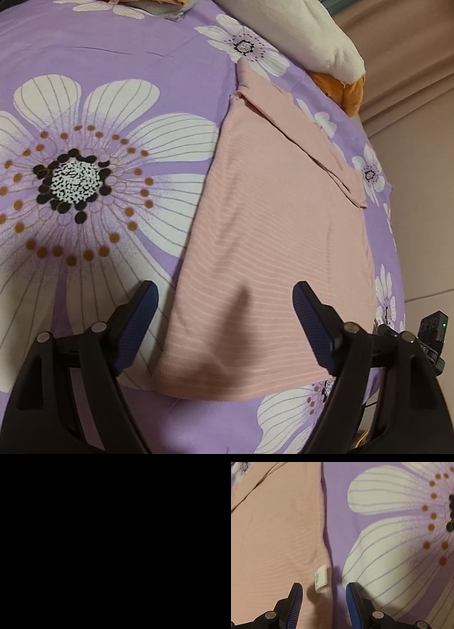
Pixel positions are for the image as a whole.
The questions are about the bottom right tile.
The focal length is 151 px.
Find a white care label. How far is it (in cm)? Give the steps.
Location: (321, 579)
Opposite edges: (321, 566), (321, 588)
Size in pixels = 588 - 566 = 22 px
Physical size: about 2.0 cm
Depth = focal length * physical size / size in pixels = 151 * 2.0 / 22 = 13.7 cm
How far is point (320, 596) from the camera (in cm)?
12.8
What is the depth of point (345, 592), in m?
0.119
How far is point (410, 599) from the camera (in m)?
0.088
